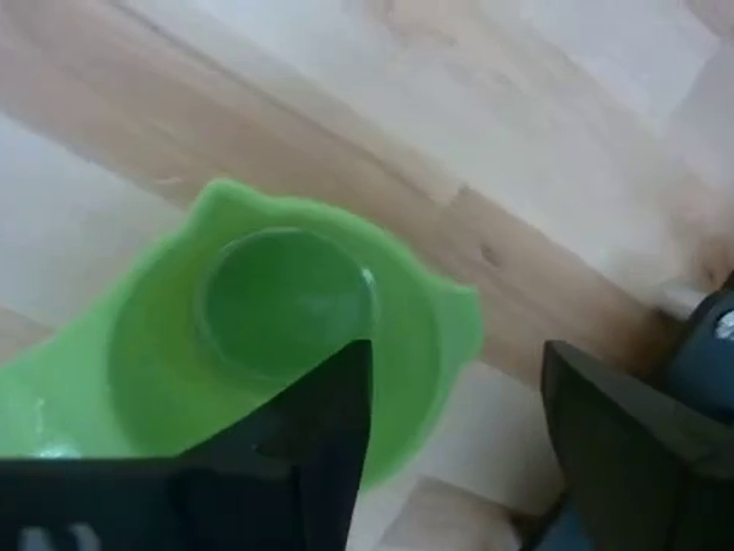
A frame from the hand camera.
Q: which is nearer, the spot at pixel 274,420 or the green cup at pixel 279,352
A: The spot at pixel 274,420
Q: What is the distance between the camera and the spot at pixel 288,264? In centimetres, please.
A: Around 12.8 centimetres
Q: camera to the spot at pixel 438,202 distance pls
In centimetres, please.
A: Around 14.1 centimetres
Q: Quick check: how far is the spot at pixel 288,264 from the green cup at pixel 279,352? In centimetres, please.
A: Around 2.4 centimetres
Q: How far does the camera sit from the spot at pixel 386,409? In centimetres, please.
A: Around 11.5 centimetres
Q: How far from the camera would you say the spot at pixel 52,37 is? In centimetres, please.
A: Around 11.6 centimetres
